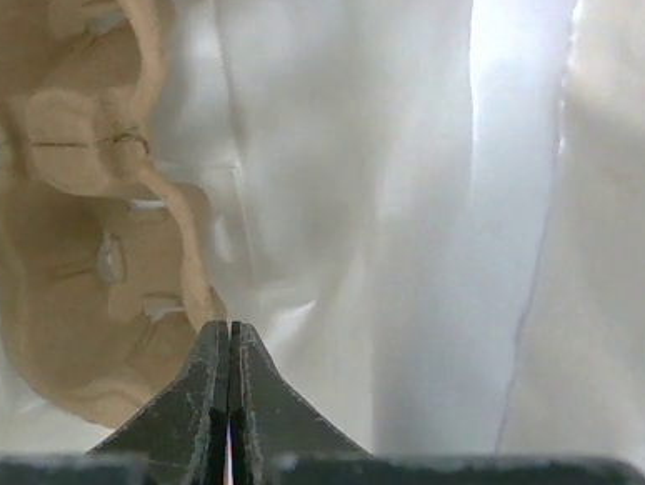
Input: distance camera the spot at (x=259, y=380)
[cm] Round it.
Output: 11 centimetres.
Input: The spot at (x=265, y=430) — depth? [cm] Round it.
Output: 9 centimetres.
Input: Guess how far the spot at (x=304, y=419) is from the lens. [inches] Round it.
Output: 4 inches.
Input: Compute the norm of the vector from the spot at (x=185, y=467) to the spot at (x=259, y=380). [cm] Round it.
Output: 4 centimetres.
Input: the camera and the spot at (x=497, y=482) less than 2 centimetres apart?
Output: No.
